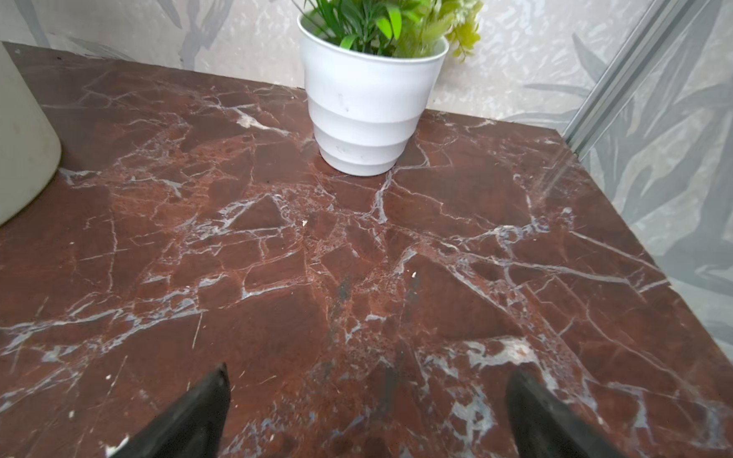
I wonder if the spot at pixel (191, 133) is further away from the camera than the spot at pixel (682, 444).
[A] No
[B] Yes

[B] Yes

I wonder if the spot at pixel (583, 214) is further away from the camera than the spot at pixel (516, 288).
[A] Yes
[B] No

[A] Yes

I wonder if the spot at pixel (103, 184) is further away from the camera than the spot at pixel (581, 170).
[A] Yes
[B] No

[B] No

